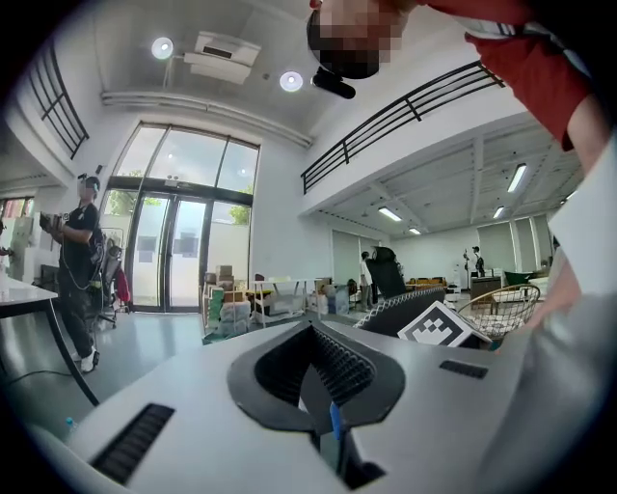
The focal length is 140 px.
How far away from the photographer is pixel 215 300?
173.0cm

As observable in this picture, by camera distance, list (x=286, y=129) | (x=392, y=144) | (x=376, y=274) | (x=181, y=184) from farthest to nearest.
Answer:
(x=286, y=129)
(x=181, y=184)
(x=392, y=144)
(x=376, y=274)

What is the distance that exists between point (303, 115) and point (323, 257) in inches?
164.58

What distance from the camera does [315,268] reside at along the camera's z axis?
3733 millimetres

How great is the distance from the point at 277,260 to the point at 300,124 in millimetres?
3990

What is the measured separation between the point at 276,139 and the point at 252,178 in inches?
54.09

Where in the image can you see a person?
[79, 260]

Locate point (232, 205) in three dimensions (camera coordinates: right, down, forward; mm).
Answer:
(-1718, -953, 2973)

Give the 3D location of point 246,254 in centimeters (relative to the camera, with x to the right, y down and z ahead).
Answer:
(-138.9, 12.4, 304.3)

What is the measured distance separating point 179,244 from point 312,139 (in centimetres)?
419.0

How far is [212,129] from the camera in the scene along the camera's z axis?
263.9cm

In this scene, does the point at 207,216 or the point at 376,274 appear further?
the point at 207,216

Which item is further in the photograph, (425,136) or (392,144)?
(392,144)

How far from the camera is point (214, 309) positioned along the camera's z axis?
1.69 meters

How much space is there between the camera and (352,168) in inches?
91.25

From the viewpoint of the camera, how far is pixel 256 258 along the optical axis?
2.90 meters

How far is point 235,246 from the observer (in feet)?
9.64

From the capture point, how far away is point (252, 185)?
3.22 m
